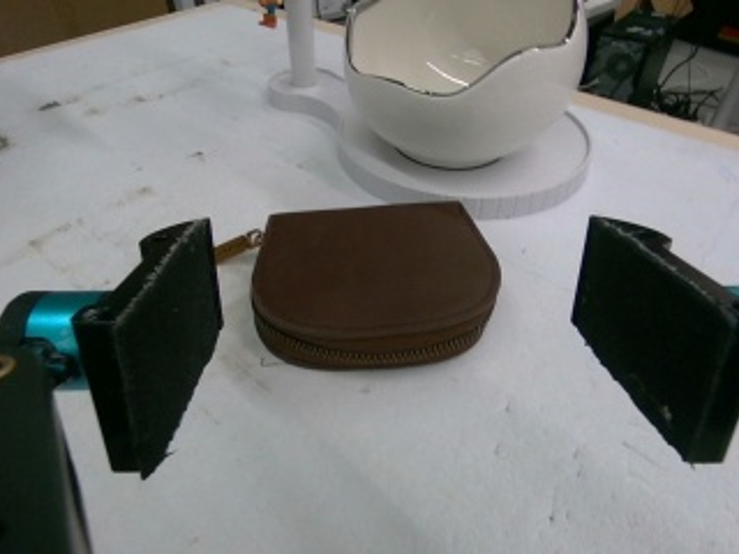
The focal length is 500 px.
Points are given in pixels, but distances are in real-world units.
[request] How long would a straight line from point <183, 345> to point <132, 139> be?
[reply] Approx. 13 inches.
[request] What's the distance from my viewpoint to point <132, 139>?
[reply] Approx. 14 inches.
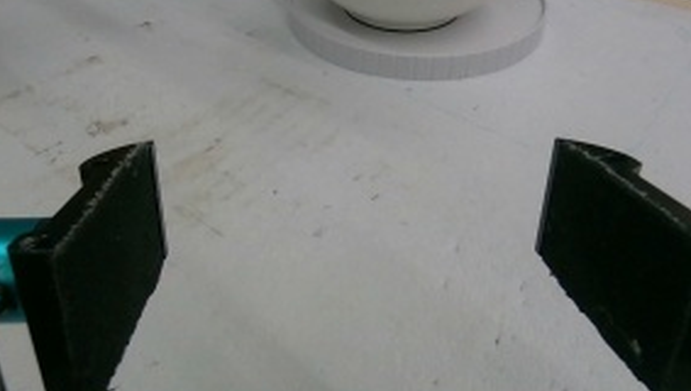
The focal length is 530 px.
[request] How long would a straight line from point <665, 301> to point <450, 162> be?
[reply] Approx. 7 inches.
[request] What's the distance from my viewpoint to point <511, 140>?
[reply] Approx. 10 inches.
